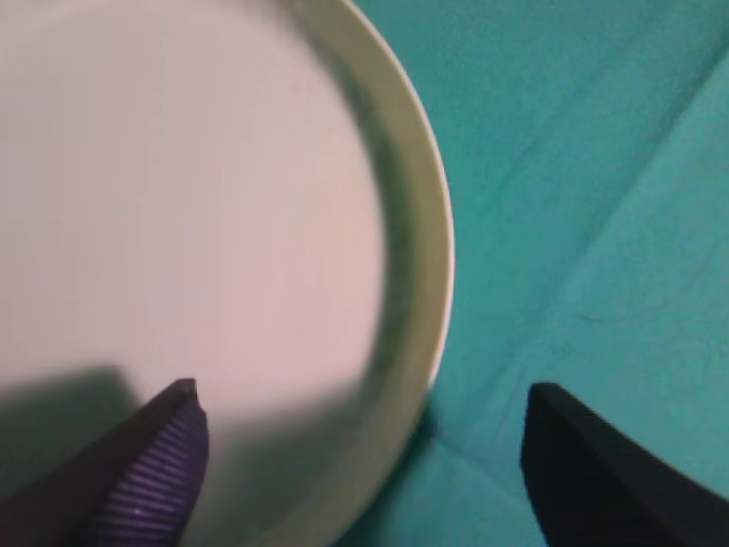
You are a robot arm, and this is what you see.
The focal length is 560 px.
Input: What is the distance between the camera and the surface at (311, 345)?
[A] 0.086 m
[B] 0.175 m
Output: [B]
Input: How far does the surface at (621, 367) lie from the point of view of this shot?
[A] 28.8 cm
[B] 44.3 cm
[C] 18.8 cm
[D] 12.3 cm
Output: [C]
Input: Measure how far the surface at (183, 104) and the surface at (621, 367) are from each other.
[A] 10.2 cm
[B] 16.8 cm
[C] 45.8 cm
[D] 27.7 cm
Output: [B]
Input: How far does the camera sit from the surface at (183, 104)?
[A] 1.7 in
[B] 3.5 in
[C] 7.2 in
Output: [C]
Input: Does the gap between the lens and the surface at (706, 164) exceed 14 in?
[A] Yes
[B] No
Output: [B]
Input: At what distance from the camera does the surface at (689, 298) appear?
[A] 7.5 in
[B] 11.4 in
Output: [A]
